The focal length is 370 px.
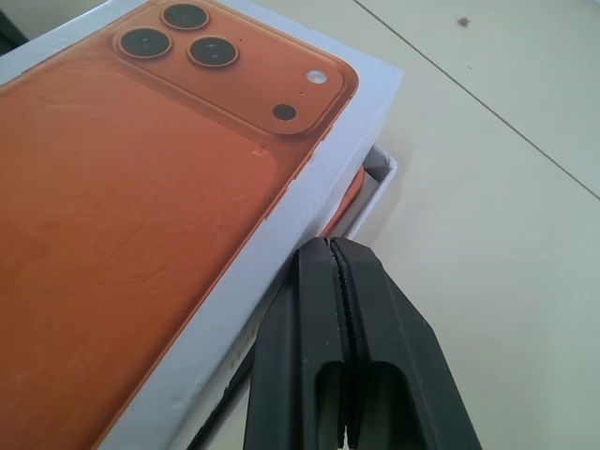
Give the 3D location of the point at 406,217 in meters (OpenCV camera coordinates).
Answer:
(0.047, -0.003, 0.157)

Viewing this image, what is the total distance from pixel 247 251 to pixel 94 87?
0.204 ft

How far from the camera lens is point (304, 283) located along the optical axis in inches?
2.92

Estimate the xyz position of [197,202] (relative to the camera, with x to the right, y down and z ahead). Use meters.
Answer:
(-0.022, -0.005, 0.085)

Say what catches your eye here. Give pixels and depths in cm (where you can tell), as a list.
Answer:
- phone (352,192)
- white box (382,174): 15.3 cm

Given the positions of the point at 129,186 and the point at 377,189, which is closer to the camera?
the point at 129,186

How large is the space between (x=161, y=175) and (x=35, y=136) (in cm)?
3.1

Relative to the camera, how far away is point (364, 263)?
0.262ft

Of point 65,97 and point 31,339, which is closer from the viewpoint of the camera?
point 31,339

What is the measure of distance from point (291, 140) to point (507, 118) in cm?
17.0

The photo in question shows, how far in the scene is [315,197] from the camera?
0.09m

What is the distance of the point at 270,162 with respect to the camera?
0.09 metres

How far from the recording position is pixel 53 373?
64 millimetres

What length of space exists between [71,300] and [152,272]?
1.5 centimetres

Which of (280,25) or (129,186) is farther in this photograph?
(280,25)

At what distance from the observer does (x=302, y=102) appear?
105 mm

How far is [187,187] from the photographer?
3.39 inches

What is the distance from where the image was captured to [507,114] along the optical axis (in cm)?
21.0
